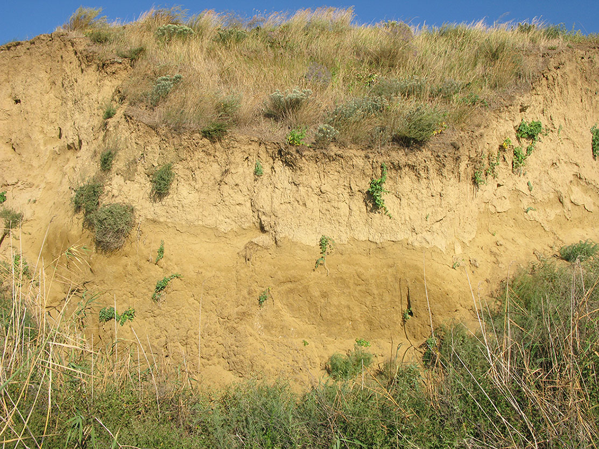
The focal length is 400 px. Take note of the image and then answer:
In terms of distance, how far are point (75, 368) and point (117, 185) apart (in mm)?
2935

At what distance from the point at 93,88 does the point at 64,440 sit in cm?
591

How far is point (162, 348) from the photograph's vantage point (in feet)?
18.5

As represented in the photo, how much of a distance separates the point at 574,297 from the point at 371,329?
8.61 ft

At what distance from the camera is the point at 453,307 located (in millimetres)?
5957

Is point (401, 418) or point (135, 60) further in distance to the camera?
point (135, 60)

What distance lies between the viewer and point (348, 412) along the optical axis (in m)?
4.38

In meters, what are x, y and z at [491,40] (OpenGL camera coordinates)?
(4.24, 4.07, -8.96)

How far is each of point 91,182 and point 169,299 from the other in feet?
7.64

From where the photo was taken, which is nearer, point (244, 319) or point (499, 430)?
point (499, 430)

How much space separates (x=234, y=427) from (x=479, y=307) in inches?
155

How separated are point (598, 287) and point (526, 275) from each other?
1093 mm

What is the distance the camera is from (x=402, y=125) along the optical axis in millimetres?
6520

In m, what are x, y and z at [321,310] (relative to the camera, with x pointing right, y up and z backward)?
(0.33, -1.29, -6.05)

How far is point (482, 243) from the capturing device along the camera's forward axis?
22.0 ft

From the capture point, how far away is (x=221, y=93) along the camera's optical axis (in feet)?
23.5

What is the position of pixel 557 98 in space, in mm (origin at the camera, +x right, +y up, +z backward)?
(5024, 2454, -7891)

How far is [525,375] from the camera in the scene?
14.1 feet

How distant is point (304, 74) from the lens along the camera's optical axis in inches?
322

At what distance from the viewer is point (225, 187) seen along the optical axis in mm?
6352

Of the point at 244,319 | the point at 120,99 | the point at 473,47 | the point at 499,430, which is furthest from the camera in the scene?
the point at 473,47

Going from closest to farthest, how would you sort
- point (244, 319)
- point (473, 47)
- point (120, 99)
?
point (244, 319) < point (120, 99) < point (473, 47)

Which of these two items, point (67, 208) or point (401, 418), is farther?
point (67, 208)
